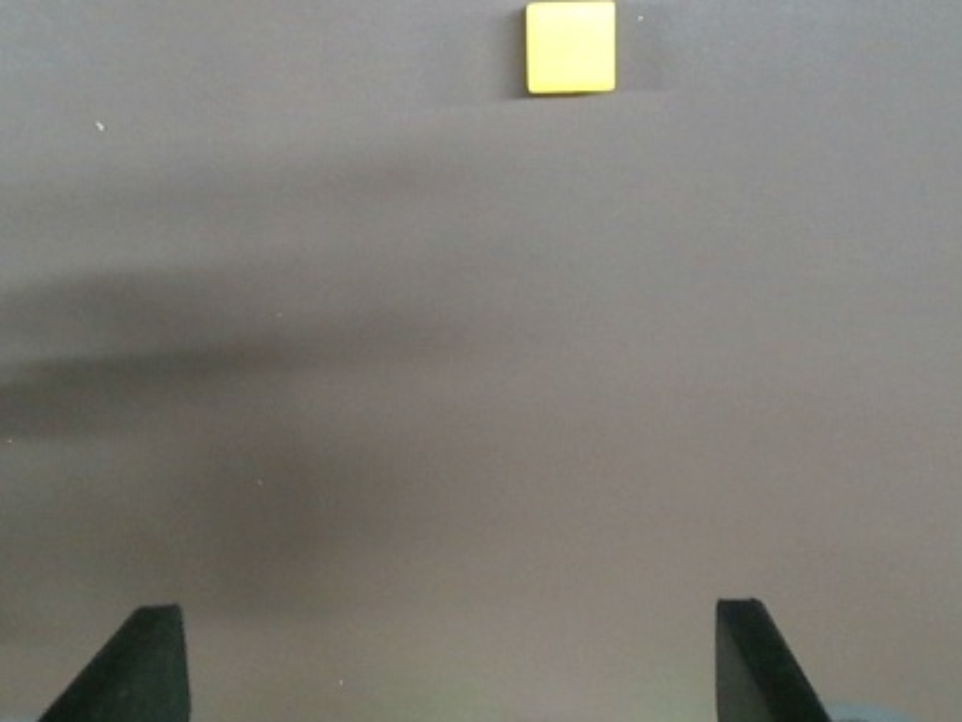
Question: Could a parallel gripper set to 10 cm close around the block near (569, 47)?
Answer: yes

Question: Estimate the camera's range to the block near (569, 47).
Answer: about 20.2 in

